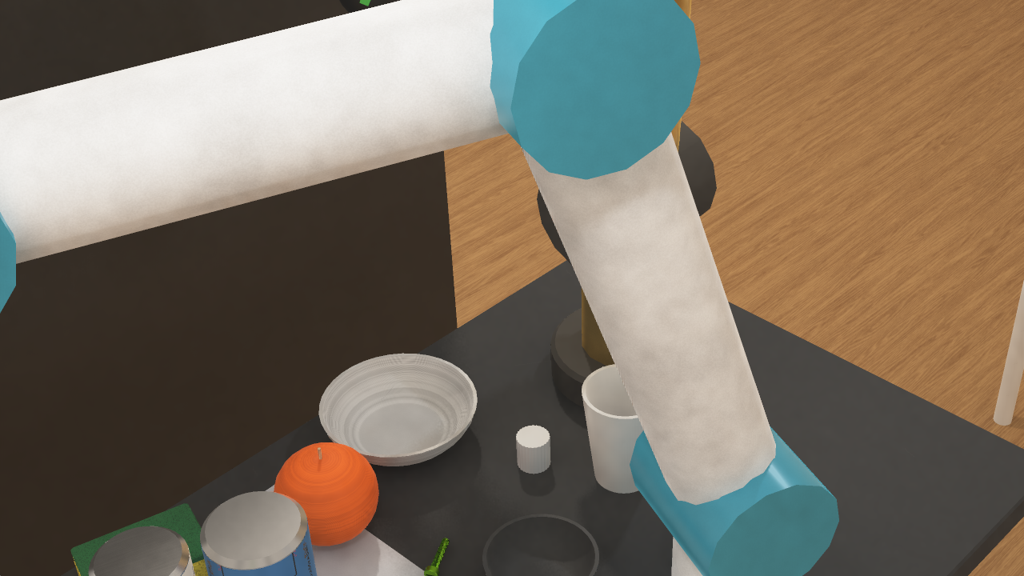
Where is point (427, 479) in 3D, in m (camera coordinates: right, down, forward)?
(-0.070, 0.159, 1.145)

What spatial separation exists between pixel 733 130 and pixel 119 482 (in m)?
1.89

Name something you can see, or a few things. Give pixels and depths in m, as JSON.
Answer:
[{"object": "bolt", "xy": [437, 559], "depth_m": 1.059}]

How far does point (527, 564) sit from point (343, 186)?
0.57 metres

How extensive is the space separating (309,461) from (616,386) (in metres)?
0.25

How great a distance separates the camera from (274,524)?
955mm

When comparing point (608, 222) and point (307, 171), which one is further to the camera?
point (608, 222)

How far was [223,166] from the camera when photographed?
0.58m

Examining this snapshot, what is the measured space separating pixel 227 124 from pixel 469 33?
0.359ft

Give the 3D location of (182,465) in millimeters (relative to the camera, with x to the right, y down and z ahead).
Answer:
(-353, 189, 1478)

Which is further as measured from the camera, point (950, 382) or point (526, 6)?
point (950, 382)

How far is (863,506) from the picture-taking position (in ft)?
3.61

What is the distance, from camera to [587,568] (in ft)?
3.42

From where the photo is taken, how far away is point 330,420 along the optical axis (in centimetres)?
117.3

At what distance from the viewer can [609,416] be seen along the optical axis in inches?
41.94

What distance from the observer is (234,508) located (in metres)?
0.97

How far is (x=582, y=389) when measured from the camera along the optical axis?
3.585 feet

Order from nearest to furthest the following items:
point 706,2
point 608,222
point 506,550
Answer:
point 608,222 → point 506,550 → point 706,2
